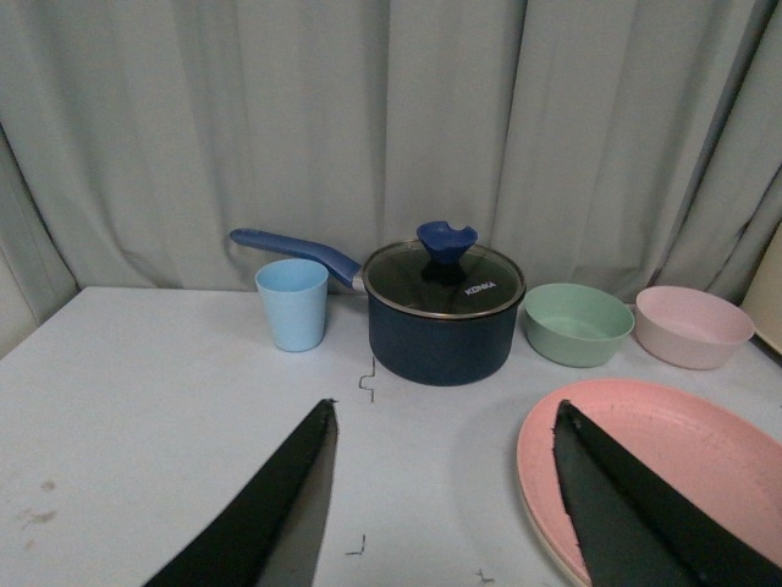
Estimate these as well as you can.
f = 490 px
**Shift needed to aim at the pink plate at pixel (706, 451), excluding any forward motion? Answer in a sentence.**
To aim the arm at the pink plate at pixel (706, 451), jog it 10.5 inches right and 10.0 inches down.

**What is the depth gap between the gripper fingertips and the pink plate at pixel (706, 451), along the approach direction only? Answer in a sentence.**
In the gripper's forward direction, the gap from the tips to the pink plate at pixel (706, 451) measures 8.7 inches.

